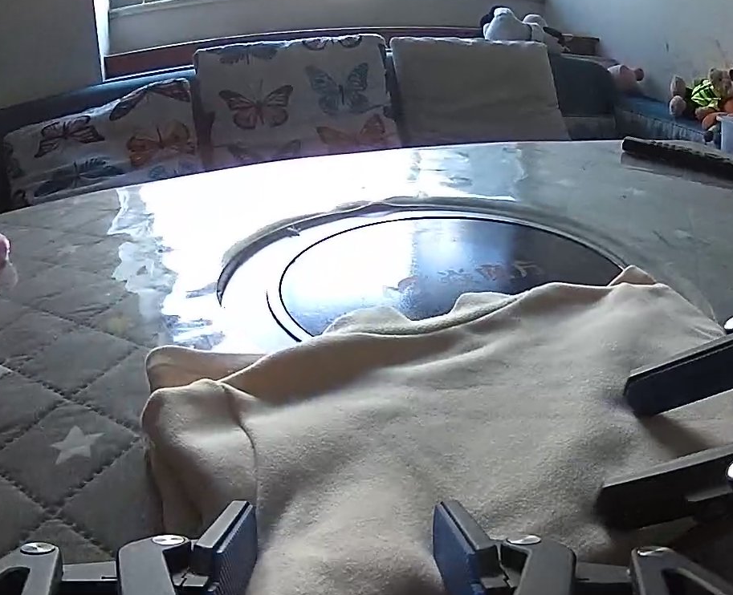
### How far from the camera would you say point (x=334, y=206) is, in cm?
The range from the camera to point (x=334, y=206) is 50.2 cm.

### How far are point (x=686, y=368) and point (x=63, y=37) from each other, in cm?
Point (x=686, y=368) and point (x=63, y=37) are 209.3 cm apart.

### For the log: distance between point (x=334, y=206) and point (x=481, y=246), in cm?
The distance of point (x=334, y=206) from point (x=481, y=246) is about 14.1 cm.

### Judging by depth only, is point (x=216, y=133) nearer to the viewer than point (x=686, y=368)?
No.

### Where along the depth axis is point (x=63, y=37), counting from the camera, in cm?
From the lens, point (x=63, y=37) is about 169.4 cm away.

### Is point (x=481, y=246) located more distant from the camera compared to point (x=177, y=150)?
No.

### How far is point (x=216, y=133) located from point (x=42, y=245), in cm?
Taking depth into account, point (x=216, y=133) and point (x=42, y=245) are 139.9 cm apart.

